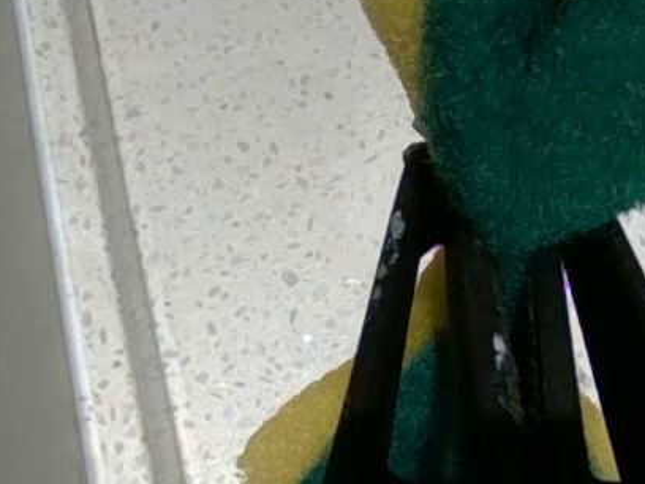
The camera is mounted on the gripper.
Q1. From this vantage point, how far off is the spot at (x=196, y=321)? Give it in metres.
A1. 0.335 metres.

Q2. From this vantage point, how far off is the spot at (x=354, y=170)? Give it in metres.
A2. 0.352 metres.

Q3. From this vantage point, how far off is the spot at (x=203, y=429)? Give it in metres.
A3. 0.319 metres.

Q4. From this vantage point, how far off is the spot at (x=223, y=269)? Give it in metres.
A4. 0.342 metres.

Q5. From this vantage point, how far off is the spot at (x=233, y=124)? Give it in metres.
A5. 0.364 metres.

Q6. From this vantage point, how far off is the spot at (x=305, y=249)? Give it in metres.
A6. 0.342 metres.

